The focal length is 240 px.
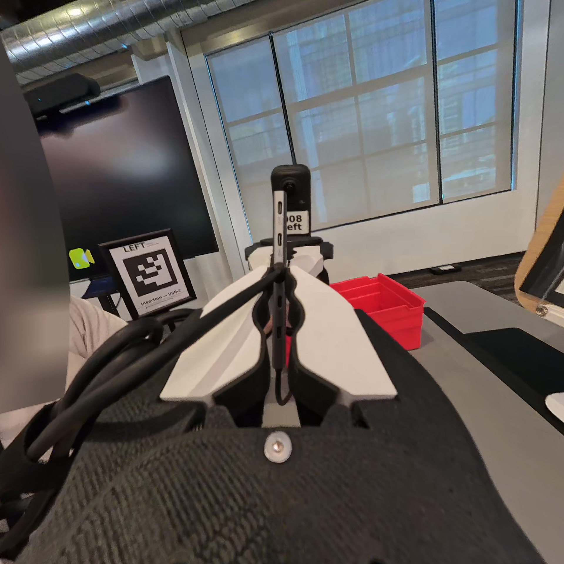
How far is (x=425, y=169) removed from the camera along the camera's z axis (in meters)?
2.637

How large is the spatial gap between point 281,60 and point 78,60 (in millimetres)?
1850

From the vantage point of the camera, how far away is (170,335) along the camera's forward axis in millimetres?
68

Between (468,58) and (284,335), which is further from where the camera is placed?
(468,58)

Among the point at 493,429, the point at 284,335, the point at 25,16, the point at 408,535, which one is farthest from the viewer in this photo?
the point at 25,16

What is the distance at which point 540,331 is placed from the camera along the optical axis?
43.5 cm

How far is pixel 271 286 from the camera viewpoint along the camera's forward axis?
0.393 feet

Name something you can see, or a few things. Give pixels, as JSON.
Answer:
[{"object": "thick black usb-c cable", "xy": [232, 302]}, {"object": "red bin", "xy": [390, 308]}]

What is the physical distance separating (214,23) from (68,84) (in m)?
1.939

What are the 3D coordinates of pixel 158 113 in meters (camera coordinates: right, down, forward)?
(-0.673, -0.918, 1.289)

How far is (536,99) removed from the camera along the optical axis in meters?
2.311

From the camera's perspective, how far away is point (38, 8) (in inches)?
84.78

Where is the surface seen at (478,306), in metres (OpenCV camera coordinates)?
(0.463, 0.058, 0.557)

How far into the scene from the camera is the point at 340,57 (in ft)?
7.968

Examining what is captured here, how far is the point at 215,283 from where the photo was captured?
9.437ft

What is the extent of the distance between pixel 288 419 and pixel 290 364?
0.353m

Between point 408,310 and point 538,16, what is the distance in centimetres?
365.4

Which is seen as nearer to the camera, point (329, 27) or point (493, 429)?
point (493, 429)
